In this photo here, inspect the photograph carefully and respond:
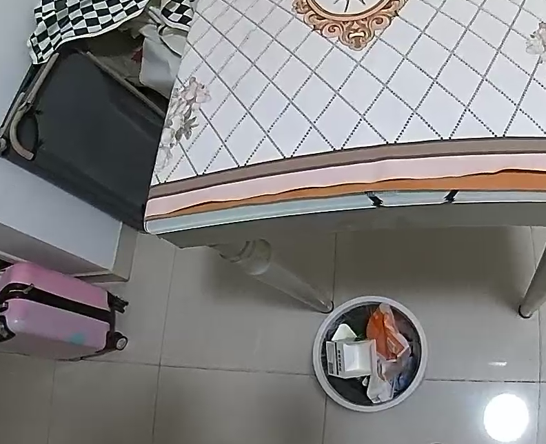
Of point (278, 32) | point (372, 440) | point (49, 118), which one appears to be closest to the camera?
point (278, 32)

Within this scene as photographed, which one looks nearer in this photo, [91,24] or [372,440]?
[372,440]

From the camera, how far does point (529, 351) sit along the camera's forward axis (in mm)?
770

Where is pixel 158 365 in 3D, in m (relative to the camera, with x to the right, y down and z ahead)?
(-0.322, 0.394, 1.121)

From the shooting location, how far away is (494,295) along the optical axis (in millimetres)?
850

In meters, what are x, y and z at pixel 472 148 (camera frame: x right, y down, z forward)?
(0.186, -0.079, 0.374)

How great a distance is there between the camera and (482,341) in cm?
82.0

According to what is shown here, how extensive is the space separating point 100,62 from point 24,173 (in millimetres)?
399

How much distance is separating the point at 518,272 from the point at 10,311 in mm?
1246

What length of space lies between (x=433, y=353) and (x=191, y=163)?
658 millimetres

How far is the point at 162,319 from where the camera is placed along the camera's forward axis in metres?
1.176

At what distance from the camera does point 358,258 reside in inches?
39.73

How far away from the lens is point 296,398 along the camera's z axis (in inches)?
36.94

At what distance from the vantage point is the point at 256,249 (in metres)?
0.586

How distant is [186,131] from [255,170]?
0.138m

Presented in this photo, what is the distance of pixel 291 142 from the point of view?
0.462 m

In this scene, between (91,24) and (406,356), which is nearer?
(406,356)

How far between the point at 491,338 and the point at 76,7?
1.425 metres

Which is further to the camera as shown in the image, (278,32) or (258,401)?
(258,401)

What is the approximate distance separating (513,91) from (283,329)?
792mm

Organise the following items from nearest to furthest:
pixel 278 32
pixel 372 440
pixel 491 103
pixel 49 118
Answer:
pixel 491 103 → pixel 278 32 → pixel 372 440 → pixel 49 118

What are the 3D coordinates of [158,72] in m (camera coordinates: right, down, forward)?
(-0.327, -0.460, 1.199)

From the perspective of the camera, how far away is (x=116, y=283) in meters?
1.310
